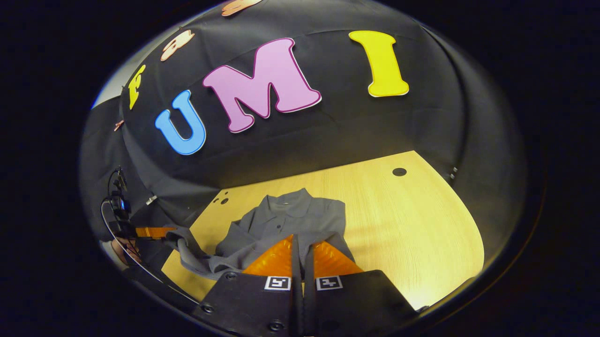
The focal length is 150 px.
Prompt: Report the depth value at pixel (399, 163).
Response: 21.4 inches or so.

Prompt: Report the depth value at the shirt near (286, 220).
Response: 18.5 inches or so.

Prompt: Report the depth value at pixel (381, 261).
Response: 9.8 inches or so.

Prompt: Report the depth value at pixel (407, 164).
Response: 20.2 inches or so.

Prompt: Report the depth value at pixel (264, 154).
Response: 24.5 inches or so.

